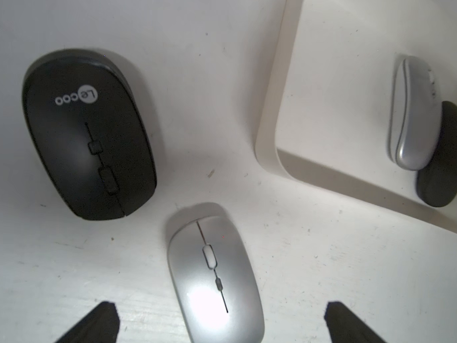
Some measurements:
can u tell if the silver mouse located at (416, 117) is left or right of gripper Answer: right
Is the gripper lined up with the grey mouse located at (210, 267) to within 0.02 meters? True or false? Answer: false
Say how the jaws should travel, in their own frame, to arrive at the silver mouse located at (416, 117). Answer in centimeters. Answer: 19.0 to the right; 4.4 up; 16.2 forward
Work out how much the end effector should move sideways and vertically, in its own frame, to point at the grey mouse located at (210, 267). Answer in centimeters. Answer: 0.9 to the left; 2.9 down
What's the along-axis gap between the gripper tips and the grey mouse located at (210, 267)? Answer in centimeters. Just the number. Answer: 5.2
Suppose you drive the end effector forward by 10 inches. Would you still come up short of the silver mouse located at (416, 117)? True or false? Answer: false
